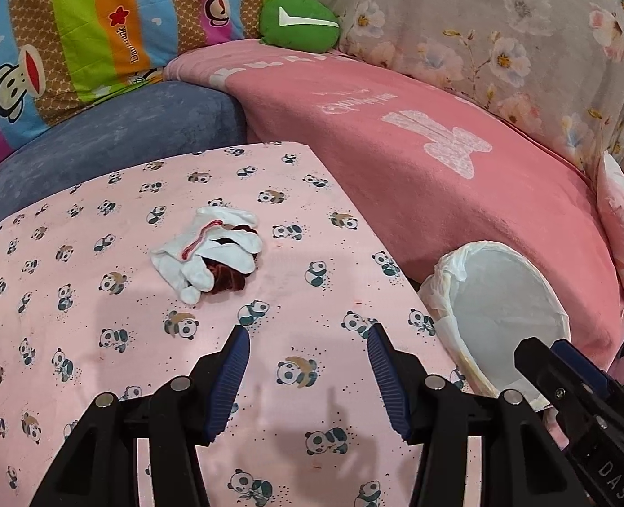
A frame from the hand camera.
* **the white tick located at (299, 21) ↔ the dark red scrap located at (227, 276) distance:** 113.7 cm
* **the fuzzy pink fleece blanket located at (438, 167) depth estimate:** 40.4 cm
* **farther from viewpoint the smooth pink panda-print cloth located at (79, 324) vs the blue-grey velvety cushion located at (124, 131):** The blue-grey velvety cushion
* **camera range to the dark red scrap located at (227, 276):** 24.4 cm
* **nearer the camera, the point at (346, 25) or the point at (248, 250):** The point at (248, 250)
* **true distance the fuzzy pink fleece blanket located at (438, 167) to the blue-grey velvety cushion located at (124, 131):** 65.3 cm
* **how much farther the white tick located at (299, 21) is than the point at (164, 476):** 79.5 cm
* **depth of the point at (291, 68):** 66.1 cm
